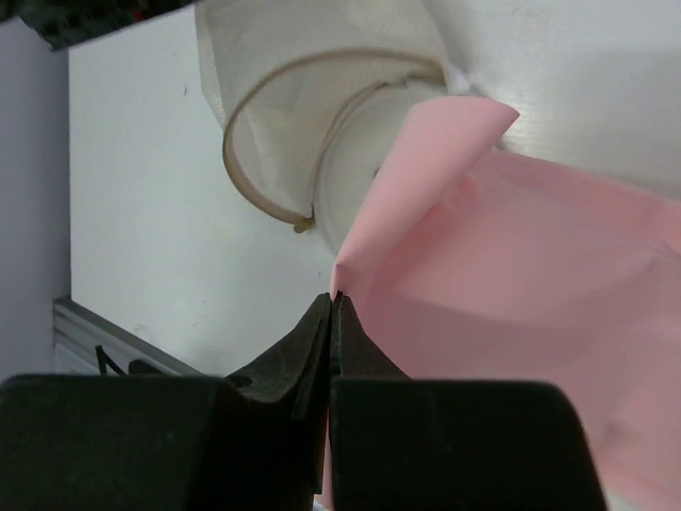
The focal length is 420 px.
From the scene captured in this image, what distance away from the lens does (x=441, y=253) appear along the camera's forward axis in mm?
251

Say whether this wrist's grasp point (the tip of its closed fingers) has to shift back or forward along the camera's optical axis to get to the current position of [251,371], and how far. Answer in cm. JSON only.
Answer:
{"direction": "back", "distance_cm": 6.8}

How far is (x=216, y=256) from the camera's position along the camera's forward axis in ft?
1.453

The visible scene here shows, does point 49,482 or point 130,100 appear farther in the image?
point 130,100

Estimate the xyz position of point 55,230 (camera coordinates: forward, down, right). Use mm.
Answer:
(612, -34, -433)

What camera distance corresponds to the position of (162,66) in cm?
44.1

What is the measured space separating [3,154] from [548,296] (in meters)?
0.652

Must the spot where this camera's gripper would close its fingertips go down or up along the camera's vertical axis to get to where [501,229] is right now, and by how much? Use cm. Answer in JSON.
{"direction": "up", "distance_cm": 3.3}

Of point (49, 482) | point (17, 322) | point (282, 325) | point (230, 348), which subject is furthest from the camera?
point (17, 322)

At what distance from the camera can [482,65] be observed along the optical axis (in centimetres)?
28.8

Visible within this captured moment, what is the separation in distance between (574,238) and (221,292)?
13.30 inches

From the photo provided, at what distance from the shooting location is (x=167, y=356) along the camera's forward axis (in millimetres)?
509

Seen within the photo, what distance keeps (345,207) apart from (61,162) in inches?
18.46

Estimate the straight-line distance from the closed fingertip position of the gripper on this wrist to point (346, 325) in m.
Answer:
0.038

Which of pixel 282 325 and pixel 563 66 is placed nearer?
pixel 563 66

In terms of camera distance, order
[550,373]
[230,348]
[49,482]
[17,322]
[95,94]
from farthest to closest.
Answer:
[17,322]
[95,94]
[230,348]
[550,373]
[49,482]

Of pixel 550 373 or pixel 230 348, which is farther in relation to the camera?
pixel 230 348

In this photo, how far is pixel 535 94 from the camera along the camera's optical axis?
0.900 ft

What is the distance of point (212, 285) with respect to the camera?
0.452 meters

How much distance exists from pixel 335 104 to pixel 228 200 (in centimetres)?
15.8

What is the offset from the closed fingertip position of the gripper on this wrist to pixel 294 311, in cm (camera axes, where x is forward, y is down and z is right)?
(25.3, 3.7, -4.7)

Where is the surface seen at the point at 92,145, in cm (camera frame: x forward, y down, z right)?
(52.3, -13.6, -32.5)

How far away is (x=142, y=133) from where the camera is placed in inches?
18.62

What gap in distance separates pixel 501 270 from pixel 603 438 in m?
0.122

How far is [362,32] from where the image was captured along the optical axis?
303 millimetres

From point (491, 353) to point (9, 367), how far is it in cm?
69.1

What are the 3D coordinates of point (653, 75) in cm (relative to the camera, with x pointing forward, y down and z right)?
(24.3, -10.5, 17.9)
